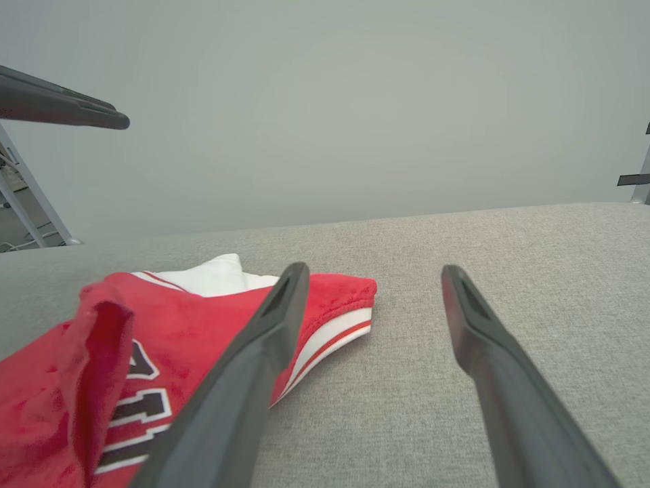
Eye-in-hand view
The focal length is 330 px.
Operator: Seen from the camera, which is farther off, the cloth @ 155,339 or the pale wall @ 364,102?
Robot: the pale wall
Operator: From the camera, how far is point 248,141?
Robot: 60.4 centimetres
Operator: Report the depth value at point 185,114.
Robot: 59.5 centimetres
